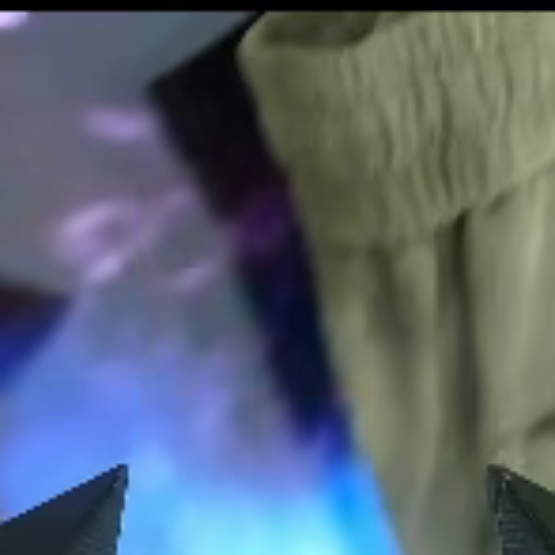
Query: Camera distance of the spot at 488,228 (millimetres)? Just the number.
Result: 315
Query: Camera distance of the spot at 232,443 (millimetres)? Just the number.
Result: 278
Query: Camera distance of the spot at 269,103 (millimetres)? Just the number.
Result: 276
Query: Camera distance of the spot at 118,364 (millimetres)? Just the number.
Result: 259
Query: Camera distance of the spot at 213,353 (millimetres)? Just the number.
Result: 273
Query: Camera distance of the spot at 100,386 (millimetres)? Just the number.
Result: 256
